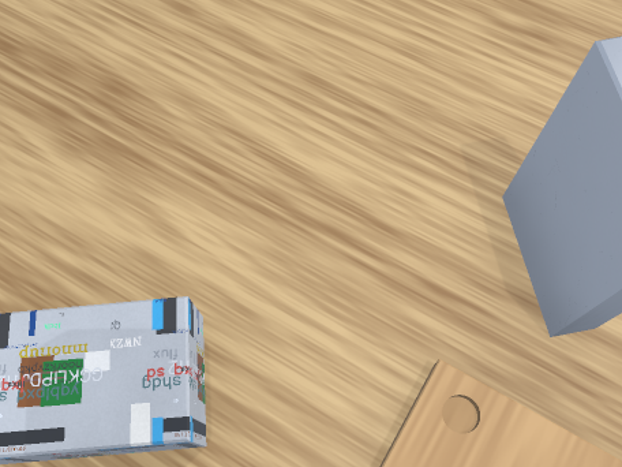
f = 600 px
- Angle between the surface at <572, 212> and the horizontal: 90°
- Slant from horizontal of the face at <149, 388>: 0°
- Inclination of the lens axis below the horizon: 67°
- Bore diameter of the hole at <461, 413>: 1.2 cm
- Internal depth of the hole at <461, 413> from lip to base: 0.4 cm
